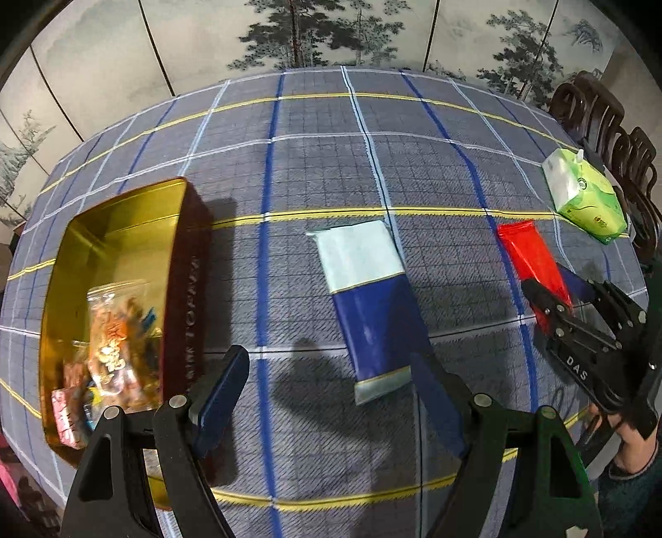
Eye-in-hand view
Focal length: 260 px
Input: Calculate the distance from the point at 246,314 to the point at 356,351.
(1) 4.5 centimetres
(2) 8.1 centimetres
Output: (2)
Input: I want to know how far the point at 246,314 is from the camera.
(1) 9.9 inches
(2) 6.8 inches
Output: (2)
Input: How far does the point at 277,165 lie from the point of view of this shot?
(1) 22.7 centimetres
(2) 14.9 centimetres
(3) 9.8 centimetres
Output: (1)
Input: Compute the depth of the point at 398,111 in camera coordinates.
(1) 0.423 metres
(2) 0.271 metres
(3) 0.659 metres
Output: (2)
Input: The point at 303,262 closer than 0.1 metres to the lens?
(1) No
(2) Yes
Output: (1)
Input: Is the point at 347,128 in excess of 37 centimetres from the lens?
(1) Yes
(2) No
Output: (2)
